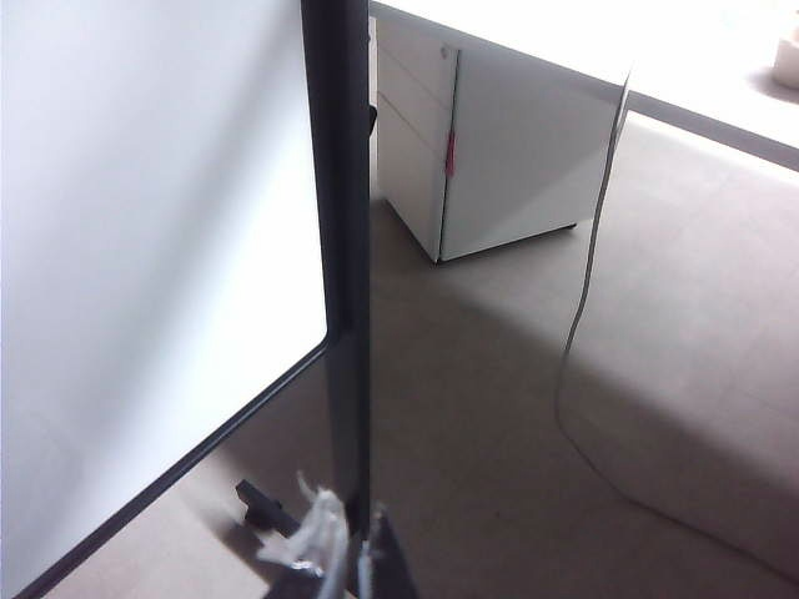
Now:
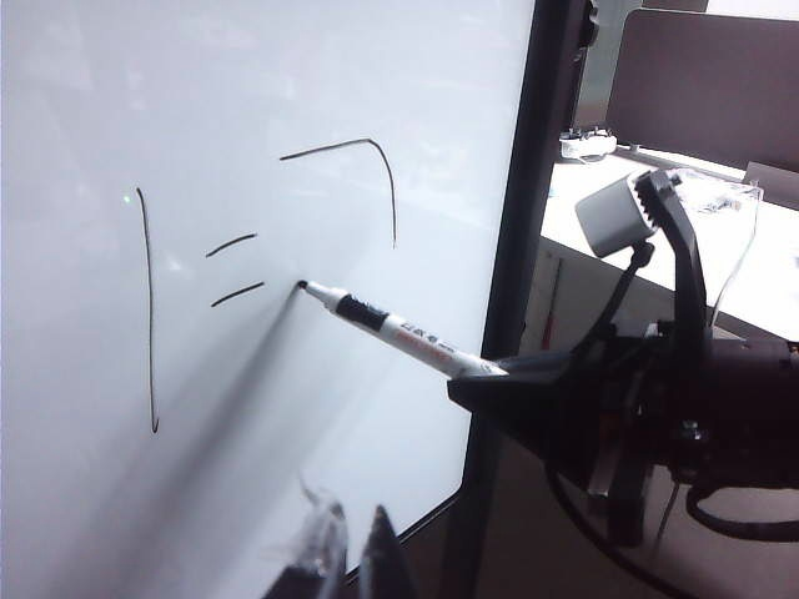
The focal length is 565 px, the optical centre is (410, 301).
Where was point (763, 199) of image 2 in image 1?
out of view
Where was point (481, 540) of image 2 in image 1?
[365, 385]
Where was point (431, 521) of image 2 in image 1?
[291, 376]
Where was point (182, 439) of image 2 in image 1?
out of view
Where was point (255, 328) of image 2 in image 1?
out of view
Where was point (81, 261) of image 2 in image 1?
out of view
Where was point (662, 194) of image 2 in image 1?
moved
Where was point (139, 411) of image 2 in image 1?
out of view
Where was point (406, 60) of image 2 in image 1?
out of view
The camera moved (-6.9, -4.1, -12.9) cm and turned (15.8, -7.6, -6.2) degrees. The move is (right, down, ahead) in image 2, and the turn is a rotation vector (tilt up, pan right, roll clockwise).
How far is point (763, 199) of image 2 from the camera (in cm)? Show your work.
In image 1: out of view, so can't triangulate
Depth by eye ≈ 127.2 cm
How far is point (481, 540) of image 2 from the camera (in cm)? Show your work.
In image 1: (365, 385)
Lens distortion: small
Corrected for the turn = (365, 385) rotated by (-15.8, 7.6, 6.2) degrees = (421, 553)
Disparity in x = 421 - 481 = -60 px
Pixels from centre = 421 - 410 = 11 px
Depth = (focal length * move right - pixels from centre * move ahead) / disparity = (565 * (-6.9) - 11 * (-12.9)) / (-60) = (-3898.5 - (-141.9)) / (-60) = -3756.6 / (-60) = 62.6 cm
